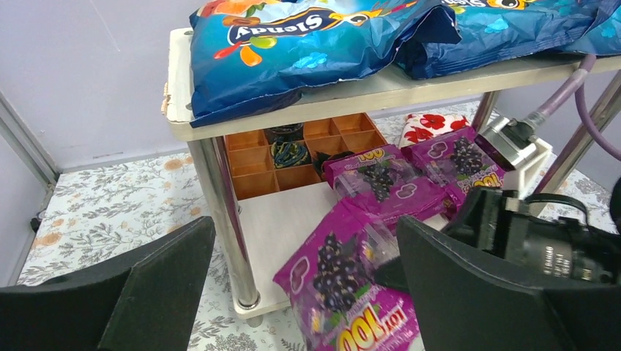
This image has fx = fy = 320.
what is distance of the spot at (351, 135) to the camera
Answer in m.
0.719 m.
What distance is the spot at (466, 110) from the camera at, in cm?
89.0 cm.
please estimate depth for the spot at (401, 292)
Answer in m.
0.269 m.
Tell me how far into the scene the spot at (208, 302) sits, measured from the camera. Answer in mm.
472 mm.
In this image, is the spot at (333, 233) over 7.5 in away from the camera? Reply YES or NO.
YES.
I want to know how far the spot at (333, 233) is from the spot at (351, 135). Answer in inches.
16.8 in.
